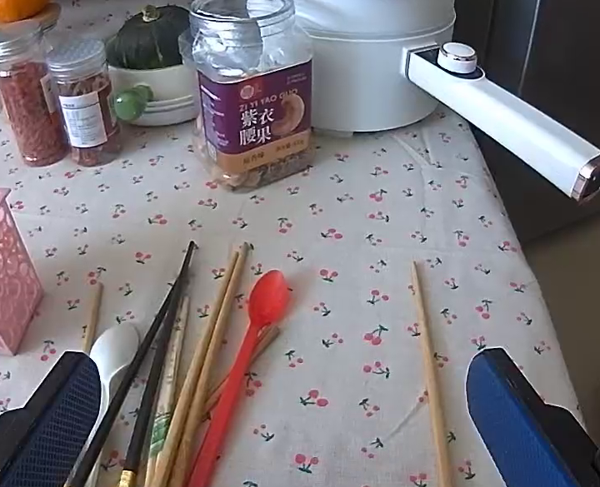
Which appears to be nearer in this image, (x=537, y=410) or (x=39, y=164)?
(x=537, y=410)

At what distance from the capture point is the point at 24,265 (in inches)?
13.48

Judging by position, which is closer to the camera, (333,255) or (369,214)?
(333,255)

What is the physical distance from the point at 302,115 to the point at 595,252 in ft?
2.216

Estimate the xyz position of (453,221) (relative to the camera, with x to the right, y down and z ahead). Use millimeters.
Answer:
(134, -19, 435)

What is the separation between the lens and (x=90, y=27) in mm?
638

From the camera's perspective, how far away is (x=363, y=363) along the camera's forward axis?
1.094 ft

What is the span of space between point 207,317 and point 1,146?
35.7 centimetres

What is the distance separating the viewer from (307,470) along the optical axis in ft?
0.913

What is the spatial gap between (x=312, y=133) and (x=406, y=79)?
116 mm

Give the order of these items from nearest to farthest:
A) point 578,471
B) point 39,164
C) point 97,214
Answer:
point 578,471, point 97,214, point 39,164

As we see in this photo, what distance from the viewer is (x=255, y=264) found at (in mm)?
401

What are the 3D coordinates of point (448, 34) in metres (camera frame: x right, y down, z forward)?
(0.151, -0.209, 0.472)

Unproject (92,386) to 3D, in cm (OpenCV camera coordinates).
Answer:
(-4.7, 3.3, 10.7)

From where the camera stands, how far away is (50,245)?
0.409m

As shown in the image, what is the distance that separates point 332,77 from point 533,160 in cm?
20.2

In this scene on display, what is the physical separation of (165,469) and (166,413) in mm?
39

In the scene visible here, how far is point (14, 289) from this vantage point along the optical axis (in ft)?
1.088

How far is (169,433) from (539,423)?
244 millimetres

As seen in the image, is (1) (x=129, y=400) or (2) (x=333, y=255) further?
(2) (x=333, y=255)

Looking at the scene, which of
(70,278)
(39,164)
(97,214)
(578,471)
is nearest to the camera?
(578,471)

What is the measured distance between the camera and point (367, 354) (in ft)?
1.113

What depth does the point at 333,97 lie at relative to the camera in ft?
1.569
